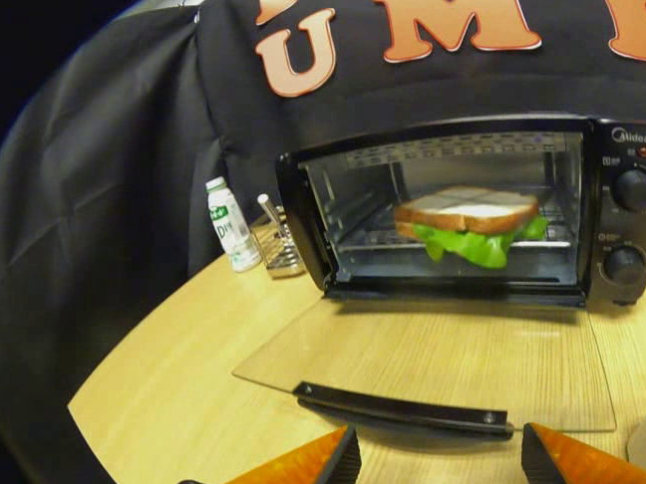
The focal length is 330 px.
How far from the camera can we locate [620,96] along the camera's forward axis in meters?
0.381

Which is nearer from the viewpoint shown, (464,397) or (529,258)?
(464,397)

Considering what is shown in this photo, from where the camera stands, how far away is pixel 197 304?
0.516 m

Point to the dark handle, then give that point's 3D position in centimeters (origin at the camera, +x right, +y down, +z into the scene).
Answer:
[402, 408], at (3.8, 10.3, 15.1)

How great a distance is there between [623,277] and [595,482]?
197 mm

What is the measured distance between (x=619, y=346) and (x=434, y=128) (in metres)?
0.239

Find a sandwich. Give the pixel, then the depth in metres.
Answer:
(470,221), 0.248 metres

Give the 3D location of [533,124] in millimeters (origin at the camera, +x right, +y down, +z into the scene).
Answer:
(129, -99, 175)

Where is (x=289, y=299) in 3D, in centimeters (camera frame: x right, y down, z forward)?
(-4.4, 8.0, 40.9)

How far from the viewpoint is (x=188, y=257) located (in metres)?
0.958

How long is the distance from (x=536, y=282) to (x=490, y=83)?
54.3 centimetres

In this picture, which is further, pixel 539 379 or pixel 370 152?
pixel 370 152

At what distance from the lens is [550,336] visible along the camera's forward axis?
0.648 ft

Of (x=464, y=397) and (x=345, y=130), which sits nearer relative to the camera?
(x=464, y=397)

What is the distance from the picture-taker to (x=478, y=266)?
267 millimetres

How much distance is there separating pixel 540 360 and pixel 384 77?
0.712 meters

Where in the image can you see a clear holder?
(280, 244)

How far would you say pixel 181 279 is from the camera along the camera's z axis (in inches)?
36.92

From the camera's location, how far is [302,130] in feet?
2.731

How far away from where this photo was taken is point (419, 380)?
0.211 m
